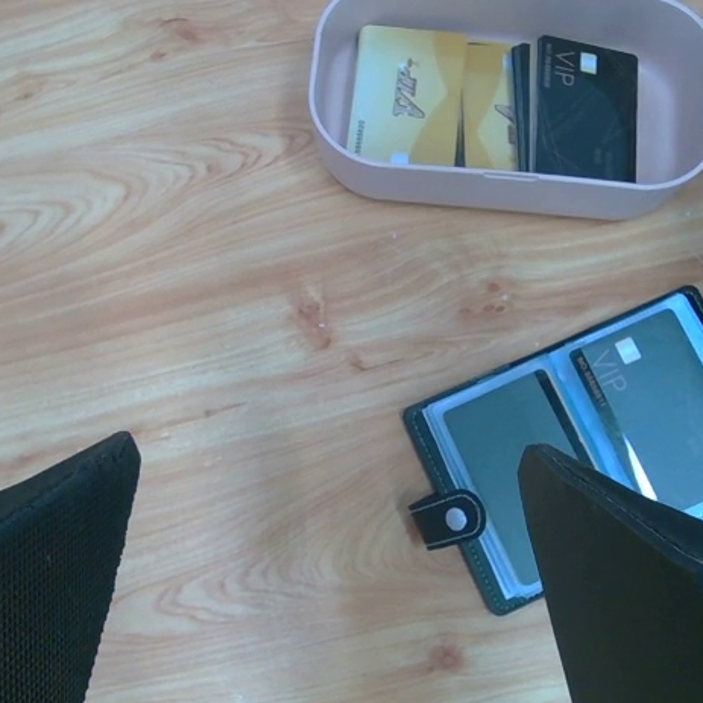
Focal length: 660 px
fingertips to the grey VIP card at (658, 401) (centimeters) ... 21.3
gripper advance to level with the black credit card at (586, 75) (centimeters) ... 24.8
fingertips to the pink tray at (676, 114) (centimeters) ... 29.5
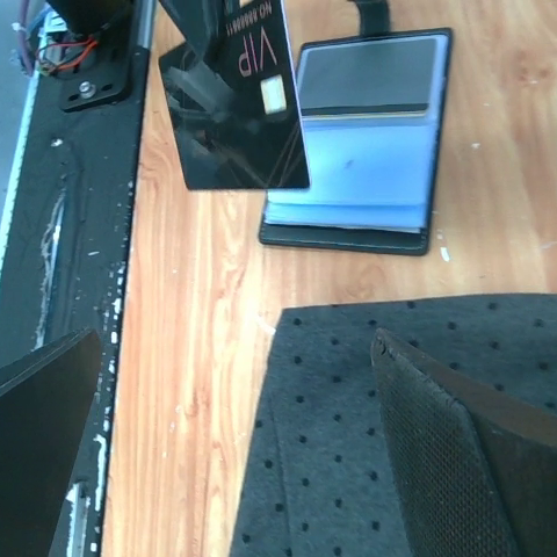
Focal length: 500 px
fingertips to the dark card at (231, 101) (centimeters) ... 8.0
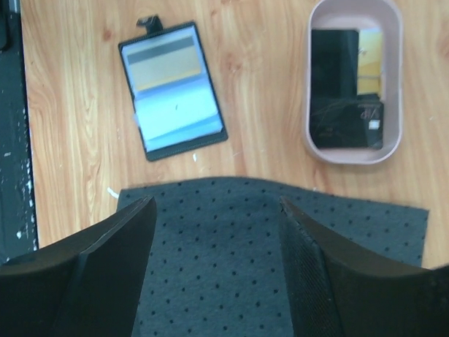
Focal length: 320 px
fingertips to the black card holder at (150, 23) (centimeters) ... 31.7
